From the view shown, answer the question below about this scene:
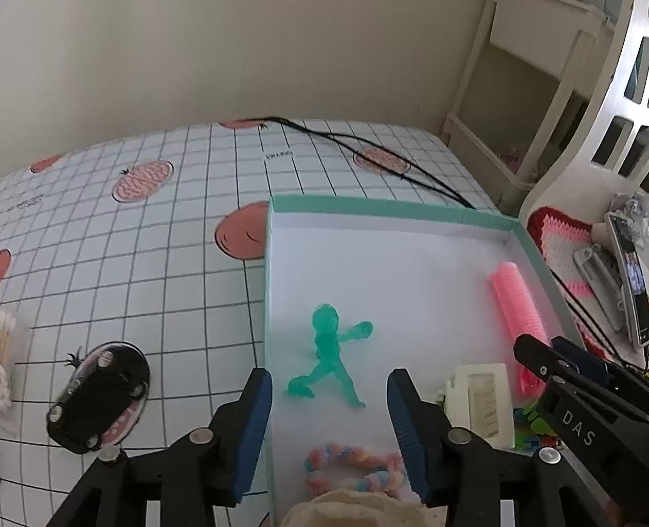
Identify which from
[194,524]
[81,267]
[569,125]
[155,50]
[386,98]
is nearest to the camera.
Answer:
[194,524]

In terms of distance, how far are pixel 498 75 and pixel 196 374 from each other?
600mm

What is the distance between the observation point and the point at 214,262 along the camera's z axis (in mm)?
219

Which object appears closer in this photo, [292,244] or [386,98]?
[292,244]

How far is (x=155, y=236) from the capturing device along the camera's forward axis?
22.9cm

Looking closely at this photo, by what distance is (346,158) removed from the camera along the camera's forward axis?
335mm

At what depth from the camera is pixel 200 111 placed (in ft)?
1.366

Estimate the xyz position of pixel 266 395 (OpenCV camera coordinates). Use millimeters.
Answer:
(-20, 44, 100)

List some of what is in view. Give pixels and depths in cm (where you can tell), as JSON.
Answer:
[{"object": "pastel braided ring", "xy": [355, 470]}, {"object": "teal-rimmed white tray", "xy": [380, 208], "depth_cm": 24.6}, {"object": "pink hair roller", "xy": [517, 311], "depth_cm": 20.0}, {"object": "black toy car", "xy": [97, 398], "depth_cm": 12.2}]

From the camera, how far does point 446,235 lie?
0.267 metres

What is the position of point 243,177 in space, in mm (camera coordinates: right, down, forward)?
(-77, -83, 289)

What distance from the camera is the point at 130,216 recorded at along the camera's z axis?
0.241 meters

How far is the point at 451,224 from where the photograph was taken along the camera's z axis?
0.857ft

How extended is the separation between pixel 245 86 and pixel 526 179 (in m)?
0.413

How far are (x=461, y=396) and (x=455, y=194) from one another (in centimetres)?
23.8

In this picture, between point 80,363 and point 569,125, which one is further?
point 569,125

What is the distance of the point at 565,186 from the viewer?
0.854 ft

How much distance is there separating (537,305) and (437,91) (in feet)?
1.324
